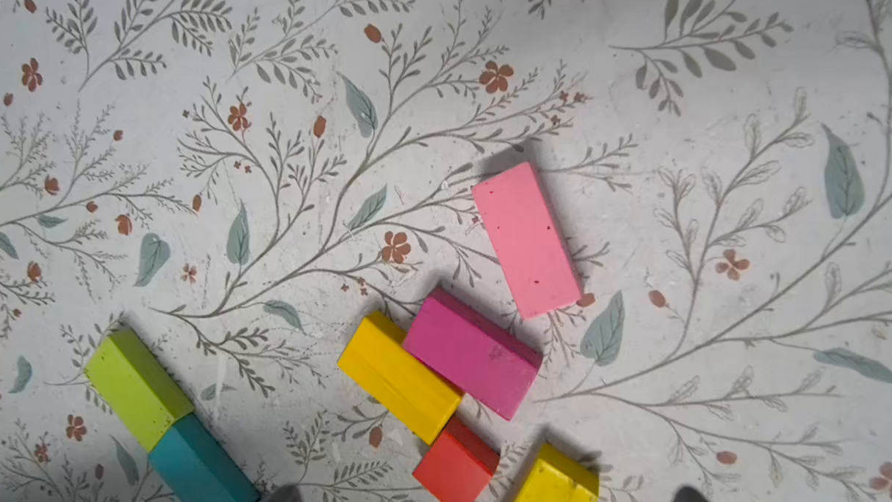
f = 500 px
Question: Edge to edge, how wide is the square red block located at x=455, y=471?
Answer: That'd be about 31 mm.

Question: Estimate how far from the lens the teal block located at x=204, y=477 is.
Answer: Looks like 269 mm.

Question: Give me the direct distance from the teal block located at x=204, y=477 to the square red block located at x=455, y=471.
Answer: ~144 mm

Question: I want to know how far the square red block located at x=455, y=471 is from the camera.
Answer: Depth: 234 mm.

